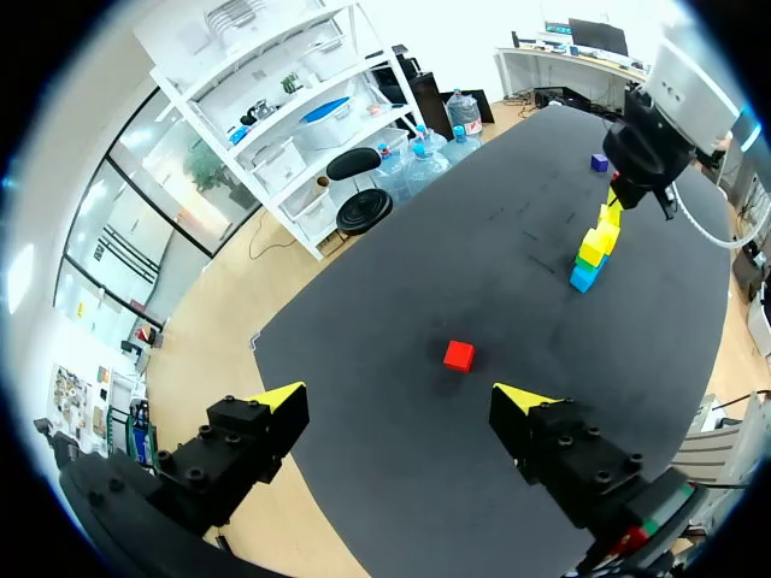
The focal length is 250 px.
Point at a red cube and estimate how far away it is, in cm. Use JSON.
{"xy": [458, 354], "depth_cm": 30.1}
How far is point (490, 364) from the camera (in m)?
0.307
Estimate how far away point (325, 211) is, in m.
1.541
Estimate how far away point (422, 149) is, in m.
1.170
